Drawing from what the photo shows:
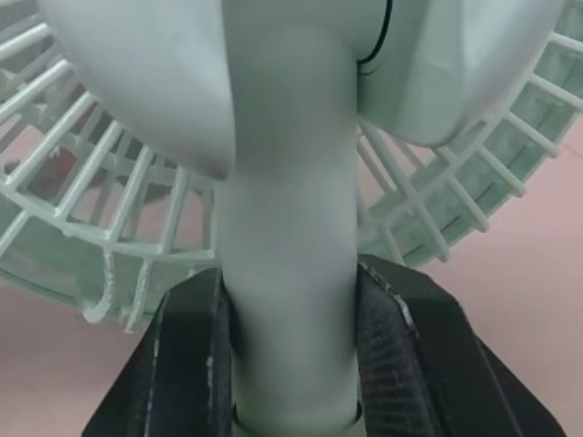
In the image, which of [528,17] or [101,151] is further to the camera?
[101,151]

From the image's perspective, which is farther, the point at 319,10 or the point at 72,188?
the point at 72,188

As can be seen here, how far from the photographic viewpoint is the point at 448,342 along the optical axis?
0.070m

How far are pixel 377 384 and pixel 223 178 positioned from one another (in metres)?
0.031

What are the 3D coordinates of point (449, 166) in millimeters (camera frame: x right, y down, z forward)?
(26, -9, 113)

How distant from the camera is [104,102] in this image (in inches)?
2.39

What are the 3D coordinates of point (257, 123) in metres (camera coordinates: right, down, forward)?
(-0.004, -0.011, 0.074)

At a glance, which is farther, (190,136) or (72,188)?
(72,188)

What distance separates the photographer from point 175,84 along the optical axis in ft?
0.189

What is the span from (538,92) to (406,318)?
5.9 centimetres

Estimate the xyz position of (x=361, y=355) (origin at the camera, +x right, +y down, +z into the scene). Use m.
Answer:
(0.009, 0.018, 0.088)

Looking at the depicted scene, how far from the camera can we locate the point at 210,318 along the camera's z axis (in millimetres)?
71

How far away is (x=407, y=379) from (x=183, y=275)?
0.046 meters

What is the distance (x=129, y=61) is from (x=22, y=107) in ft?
0.150

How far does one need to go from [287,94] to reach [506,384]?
0.038 metres

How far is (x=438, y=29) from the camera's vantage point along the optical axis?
0.065 meters

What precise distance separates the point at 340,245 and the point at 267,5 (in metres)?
0.031

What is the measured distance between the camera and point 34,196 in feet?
0.323

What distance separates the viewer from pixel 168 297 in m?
0.077

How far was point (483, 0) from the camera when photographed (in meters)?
0.063

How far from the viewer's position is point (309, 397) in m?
0.091
